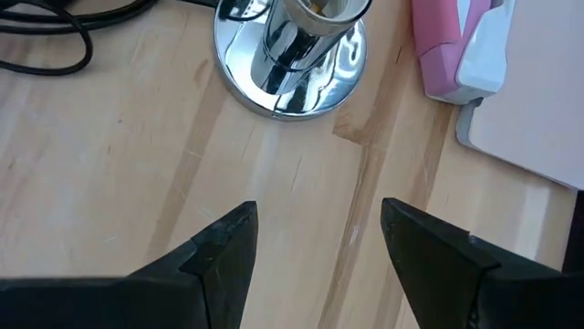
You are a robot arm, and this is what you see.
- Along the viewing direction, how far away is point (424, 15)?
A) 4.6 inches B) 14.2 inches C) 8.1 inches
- C
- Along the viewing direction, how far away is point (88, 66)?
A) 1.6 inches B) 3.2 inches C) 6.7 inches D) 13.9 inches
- C
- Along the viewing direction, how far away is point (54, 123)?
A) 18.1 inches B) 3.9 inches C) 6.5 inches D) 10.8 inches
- C
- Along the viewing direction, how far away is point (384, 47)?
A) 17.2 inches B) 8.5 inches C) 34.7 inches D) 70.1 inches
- B
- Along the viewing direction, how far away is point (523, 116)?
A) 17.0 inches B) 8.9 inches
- B
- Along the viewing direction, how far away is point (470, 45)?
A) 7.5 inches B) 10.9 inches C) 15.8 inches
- A
